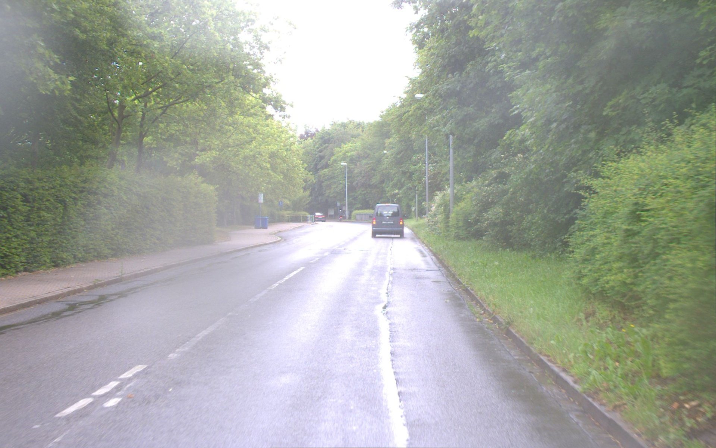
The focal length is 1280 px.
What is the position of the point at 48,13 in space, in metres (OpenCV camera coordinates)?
(-6.63, -4.41, 27.58)

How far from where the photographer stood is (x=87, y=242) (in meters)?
31.9

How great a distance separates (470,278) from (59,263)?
10.0 m

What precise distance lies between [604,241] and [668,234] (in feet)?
13.9

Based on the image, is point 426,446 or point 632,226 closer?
point 426,446

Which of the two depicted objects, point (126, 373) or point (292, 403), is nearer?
point (292, 403)

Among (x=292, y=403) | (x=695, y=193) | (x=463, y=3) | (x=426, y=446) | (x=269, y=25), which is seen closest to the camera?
(x=426, y=446)

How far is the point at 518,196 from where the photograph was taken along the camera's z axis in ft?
94.0

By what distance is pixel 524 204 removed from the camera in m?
28.7

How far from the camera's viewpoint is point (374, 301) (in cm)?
2053

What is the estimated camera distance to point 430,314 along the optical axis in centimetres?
1787

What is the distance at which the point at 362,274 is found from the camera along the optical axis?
27.5m

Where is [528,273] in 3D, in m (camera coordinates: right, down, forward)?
(2.81, 0.87, 20.78)

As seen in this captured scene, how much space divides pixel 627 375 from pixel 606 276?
4.71 metres

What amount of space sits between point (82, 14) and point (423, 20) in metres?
13.1

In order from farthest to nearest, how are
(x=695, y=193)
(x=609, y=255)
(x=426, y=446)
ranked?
1. (x=609, y=255)
2. (x=695, y=193)
3. (x=426, y=446)

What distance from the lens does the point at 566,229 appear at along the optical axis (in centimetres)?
2517

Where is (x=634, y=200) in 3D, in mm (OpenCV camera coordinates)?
(2808, -193, 12880)

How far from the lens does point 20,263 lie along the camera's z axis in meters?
26.4

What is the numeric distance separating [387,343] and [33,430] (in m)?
6.14

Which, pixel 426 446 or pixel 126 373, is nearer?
pixel 426 446

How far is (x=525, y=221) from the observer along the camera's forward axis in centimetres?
3061

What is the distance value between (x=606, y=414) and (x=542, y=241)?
755 inches
